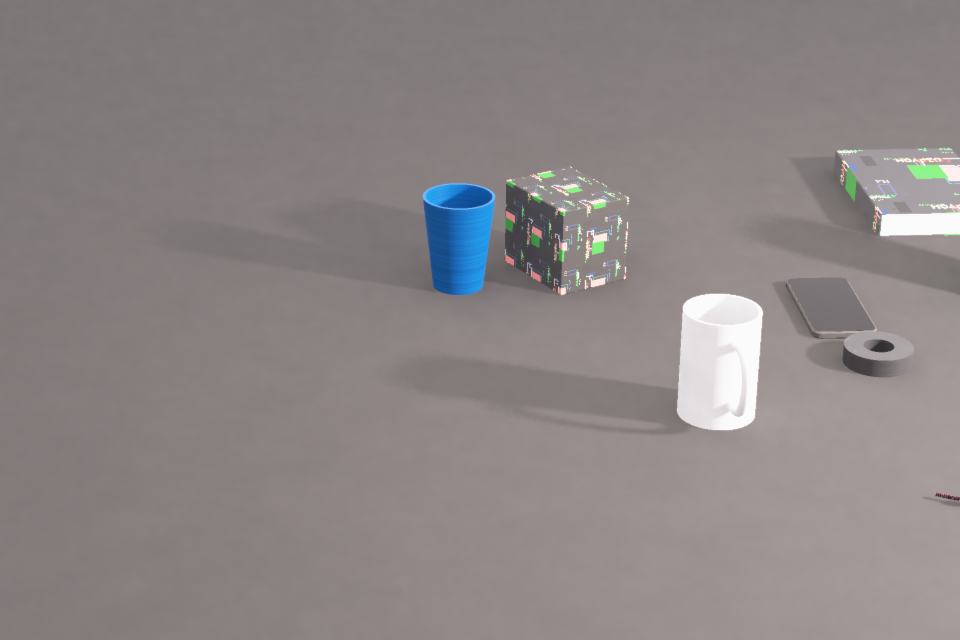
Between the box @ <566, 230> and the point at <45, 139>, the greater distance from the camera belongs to the point at <45, 139>.
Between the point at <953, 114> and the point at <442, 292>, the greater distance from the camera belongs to the point at <953, 114>.
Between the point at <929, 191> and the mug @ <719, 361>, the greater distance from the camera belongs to the point at <929, 191>.
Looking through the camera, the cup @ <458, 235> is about 235 centimetres away.
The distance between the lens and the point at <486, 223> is 236 centimetres.
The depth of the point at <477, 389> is 217 centimetres.
